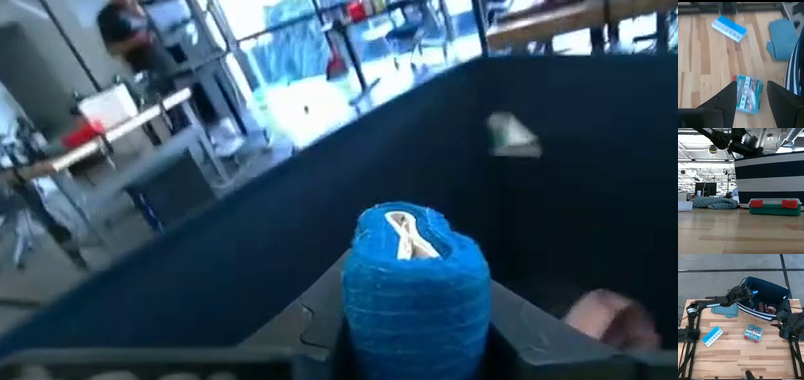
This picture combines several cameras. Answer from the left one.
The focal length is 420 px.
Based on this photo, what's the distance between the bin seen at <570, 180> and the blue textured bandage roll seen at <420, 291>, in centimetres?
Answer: 29.8 centimetres.
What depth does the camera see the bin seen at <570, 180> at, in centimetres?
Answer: 31.1 centimetres.
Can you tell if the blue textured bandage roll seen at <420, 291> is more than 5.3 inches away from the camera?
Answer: No.
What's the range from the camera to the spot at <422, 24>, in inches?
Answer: 152.5 inches.
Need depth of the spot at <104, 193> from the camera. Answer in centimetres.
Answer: 309.7 centimetres.
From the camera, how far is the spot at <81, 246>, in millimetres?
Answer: 3323 millimetres.
